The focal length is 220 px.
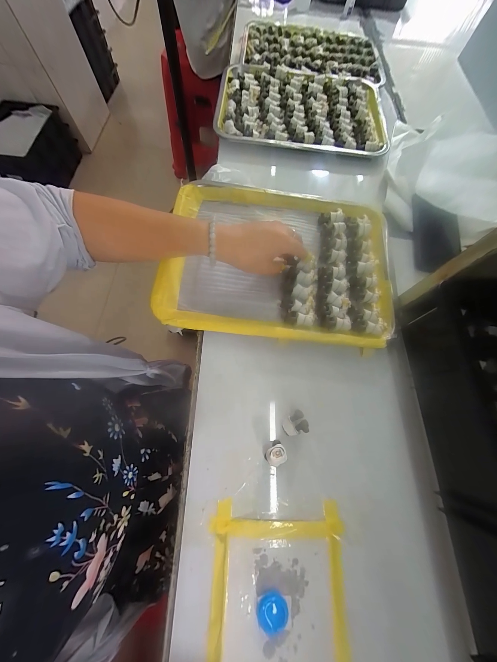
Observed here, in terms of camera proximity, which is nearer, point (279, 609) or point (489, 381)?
point (279, 609)

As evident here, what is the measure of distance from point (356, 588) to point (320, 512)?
0.072 meters

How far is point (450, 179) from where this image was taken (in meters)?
0.430

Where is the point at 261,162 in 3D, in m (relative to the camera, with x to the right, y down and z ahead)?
(0.027, -0.345, 0.457)

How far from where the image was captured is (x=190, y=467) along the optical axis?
26.4 centimetres

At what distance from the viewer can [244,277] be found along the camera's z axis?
1.116 ft

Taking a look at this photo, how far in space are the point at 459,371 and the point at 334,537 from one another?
0.838ft

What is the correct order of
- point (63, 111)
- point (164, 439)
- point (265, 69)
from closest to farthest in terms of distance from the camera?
1. point (164, 439)
2. point (265, 69)
3. point (63, 111)

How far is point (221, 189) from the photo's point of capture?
15.24 inches

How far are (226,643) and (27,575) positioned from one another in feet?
0.625

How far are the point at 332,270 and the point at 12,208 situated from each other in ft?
1.191

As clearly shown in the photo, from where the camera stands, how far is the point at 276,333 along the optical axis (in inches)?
11.92

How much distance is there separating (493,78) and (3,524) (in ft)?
4.231

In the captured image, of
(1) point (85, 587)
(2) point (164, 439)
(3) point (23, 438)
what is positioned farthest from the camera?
(2) point (164, 439)

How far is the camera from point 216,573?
0.229 metres

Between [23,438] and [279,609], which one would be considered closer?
[23,438]

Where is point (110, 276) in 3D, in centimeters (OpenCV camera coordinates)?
(-65.8, -25.7, 106.3)

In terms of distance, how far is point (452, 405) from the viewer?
0.298 meters

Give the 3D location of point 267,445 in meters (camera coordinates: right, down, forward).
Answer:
(0.022, 0.138, 0.269)

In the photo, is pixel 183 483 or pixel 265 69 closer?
pixel 183 483

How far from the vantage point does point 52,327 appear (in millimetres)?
222

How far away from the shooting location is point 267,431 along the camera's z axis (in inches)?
10.92

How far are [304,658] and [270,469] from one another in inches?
6.15
